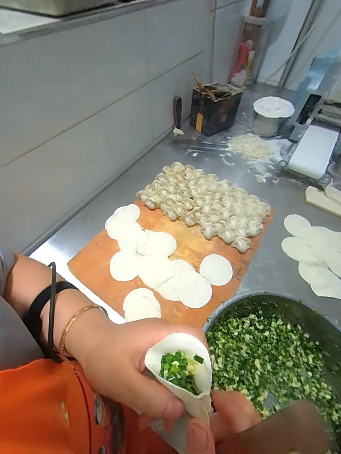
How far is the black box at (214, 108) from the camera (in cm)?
75.8
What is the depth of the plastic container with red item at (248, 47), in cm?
95.0
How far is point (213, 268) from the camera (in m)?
0.460
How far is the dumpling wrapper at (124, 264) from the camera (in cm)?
46.2
